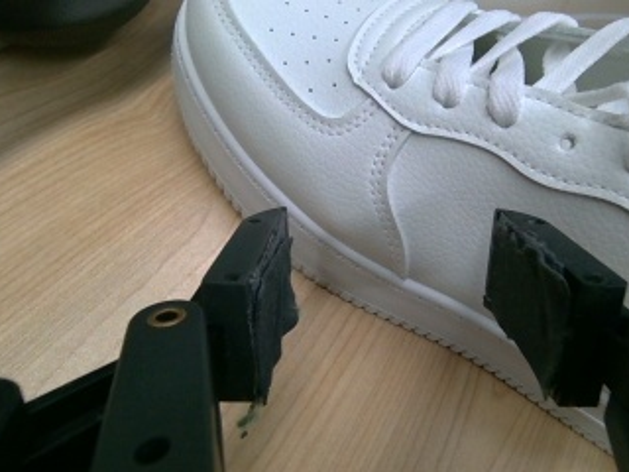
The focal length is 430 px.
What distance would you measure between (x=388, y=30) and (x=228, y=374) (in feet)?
0.358

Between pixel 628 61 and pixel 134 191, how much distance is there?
0.527 feet

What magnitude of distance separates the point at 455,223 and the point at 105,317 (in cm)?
11.4

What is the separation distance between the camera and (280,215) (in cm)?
10.3

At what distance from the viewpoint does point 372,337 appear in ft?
0.514

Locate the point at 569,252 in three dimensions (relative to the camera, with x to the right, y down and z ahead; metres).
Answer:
(0.047, 0.003, 0.075)

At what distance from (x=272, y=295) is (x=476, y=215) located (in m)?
0.064

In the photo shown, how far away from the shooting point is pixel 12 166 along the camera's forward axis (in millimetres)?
159

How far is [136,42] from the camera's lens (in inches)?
7.68

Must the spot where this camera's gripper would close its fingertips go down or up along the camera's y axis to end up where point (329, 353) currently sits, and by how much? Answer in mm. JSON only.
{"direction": "down", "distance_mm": 39}

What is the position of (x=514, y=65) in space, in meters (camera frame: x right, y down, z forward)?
(0.054, -0.046, 0.110)

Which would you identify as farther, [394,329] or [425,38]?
[394,329]

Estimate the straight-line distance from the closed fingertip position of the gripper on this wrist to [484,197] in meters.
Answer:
0.031

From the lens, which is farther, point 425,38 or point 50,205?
point 50,205

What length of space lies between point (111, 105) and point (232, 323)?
0.463 feet

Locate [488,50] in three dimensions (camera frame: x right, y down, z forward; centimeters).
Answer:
(4.5, -4.8, 10.8)

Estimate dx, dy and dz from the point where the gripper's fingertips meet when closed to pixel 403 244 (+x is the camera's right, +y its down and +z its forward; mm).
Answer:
(9, 1, 18)

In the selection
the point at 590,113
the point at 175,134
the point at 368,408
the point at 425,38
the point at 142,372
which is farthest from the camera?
the point at 175,134

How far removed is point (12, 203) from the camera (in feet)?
0.504

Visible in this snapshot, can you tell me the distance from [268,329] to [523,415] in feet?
0.405

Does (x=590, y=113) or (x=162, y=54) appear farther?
(x=162, y=54)

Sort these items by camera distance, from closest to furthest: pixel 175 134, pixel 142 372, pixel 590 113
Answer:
pixel 142 372 < pixel 590 113 < pixel 175 134

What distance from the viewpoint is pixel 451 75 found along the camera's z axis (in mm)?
113

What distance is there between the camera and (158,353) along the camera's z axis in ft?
0.208

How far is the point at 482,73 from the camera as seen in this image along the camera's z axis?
11.3cm

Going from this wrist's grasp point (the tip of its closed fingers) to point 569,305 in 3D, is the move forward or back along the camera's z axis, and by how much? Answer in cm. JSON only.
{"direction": "back", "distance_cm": 4.2}

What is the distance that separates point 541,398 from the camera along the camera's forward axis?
5.96 inches
